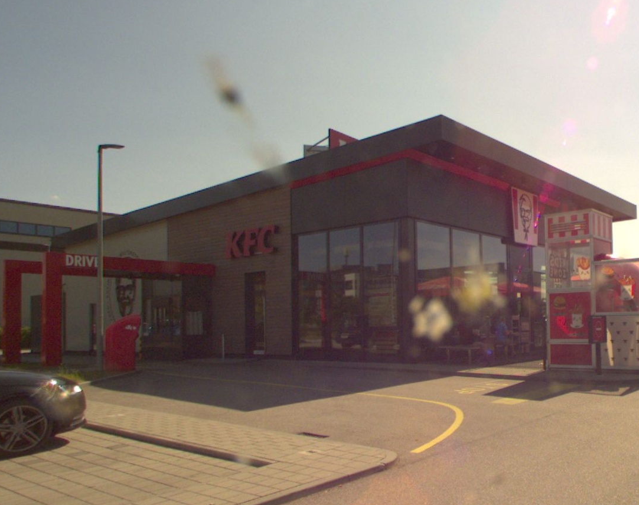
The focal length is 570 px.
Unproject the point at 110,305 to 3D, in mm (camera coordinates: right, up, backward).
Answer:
(-8803, -2442, -29895)

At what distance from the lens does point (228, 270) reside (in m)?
22.7

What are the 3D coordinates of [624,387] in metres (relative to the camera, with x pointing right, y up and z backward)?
(5.64, -2.49, -9.60)

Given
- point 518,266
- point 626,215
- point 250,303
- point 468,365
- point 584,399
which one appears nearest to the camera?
point 584,399

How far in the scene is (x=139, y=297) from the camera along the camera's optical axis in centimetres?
2787

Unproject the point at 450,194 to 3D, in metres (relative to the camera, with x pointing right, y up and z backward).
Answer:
(4.01, 1.83, -17.62)

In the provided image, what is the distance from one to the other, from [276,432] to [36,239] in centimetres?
4039

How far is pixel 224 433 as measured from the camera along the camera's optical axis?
7.59m

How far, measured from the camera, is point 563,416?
747 cm

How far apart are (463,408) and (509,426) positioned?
5.17ft

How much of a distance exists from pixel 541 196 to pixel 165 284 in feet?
46.7

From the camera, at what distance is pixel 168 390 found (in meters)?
13.1

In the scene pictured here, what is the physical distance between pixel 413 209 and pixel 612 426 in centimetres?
1054

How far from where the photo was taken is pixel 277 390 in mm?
12162

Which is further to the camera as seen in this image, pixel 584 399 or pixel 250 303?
pixel 250 303

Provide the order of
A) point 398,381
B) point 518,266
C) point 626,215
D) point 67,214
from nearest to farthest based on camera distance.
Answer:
point 398,381, point 518,266, point 626,215, point 67,214

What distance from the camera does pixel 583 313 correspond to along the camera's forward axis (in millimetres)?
12147

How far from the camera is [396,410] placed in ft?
29.1

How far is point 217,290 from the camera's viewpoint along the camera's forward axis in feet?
73.3

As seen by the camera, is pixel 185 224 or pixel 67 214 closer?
pixel 185 224

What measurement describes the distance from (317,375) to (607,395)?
24.5 ft

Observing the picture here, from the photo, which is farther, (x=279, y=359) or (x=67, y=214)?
(x=67, y=214)

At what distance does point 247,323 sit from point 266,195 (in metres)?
4.46
